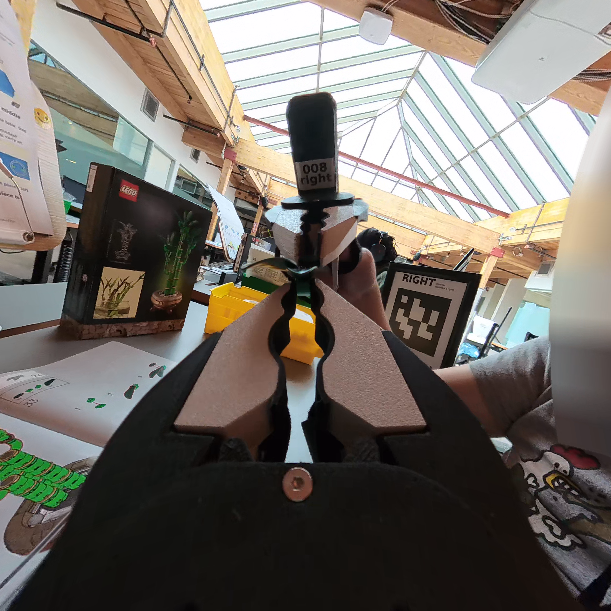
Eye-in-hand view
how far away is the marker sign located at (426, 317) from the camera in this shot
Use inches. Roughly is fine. About 26 inches
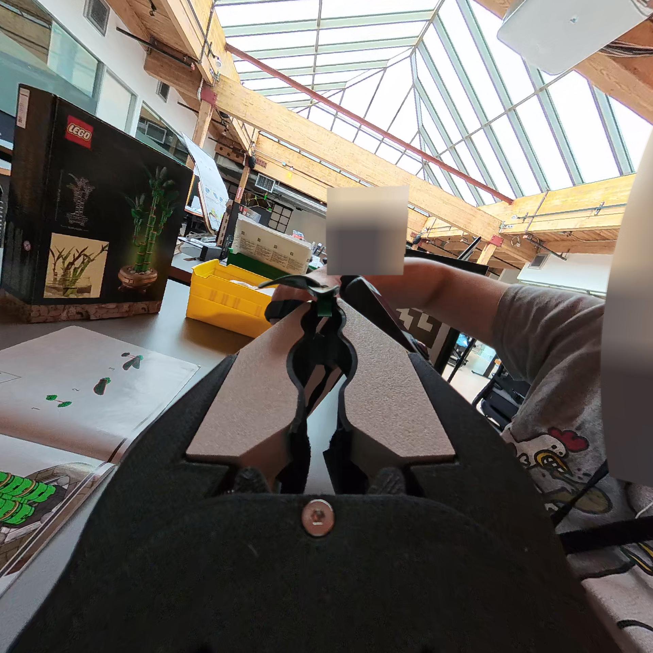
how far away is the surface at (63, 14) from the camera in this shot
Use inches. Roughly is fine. About 147 inches
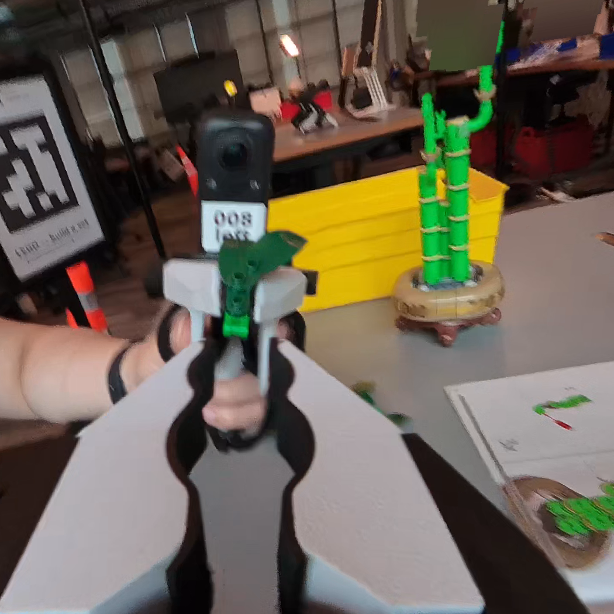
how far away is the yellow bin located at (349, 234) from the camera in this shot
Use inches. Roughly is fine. About 22 inches
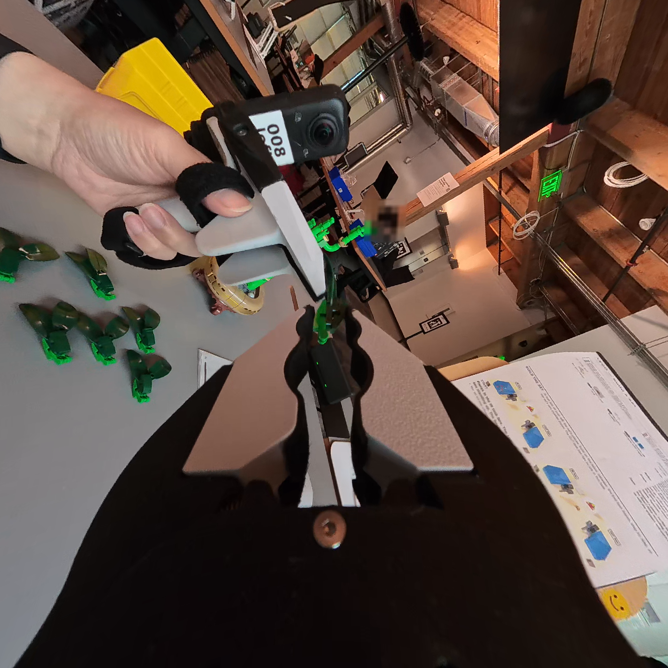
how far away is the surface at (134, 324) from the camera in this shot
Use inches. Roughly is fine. About 11 inches
